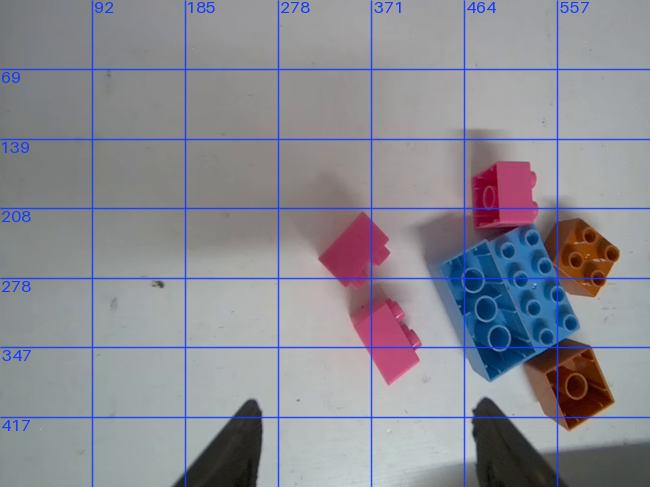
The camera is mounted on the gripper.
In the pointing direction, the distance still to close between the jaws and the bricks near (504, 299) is 82 mm.
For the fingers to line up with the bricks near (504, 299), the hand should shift 78 mm to the right.
